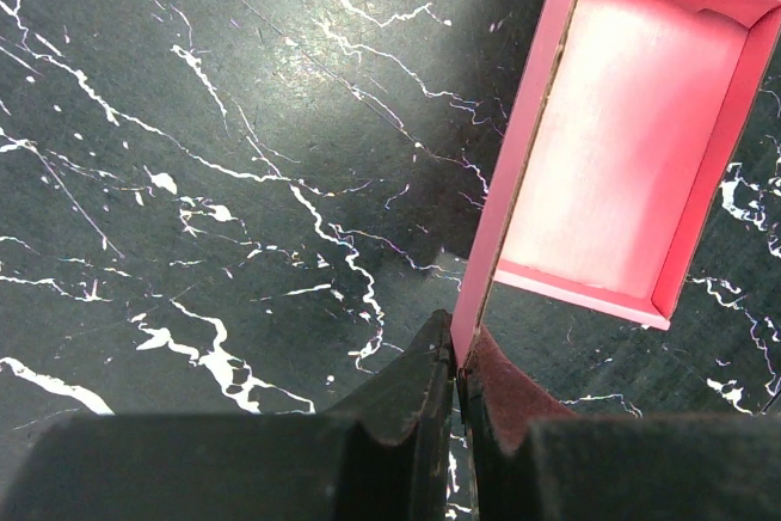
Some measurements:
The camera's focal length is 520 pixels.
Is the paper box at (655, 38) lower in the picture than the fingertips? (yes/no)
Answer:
No.
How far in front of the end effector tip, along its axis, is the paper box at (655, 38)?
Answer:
0.110 m ahead.
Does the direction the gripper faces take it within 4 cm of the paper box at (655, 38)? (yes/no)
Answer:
No.
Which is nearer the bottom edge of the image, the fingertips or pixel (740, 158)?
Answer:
The fingertips are nearer the bottom of the image than pixel (740, 158).
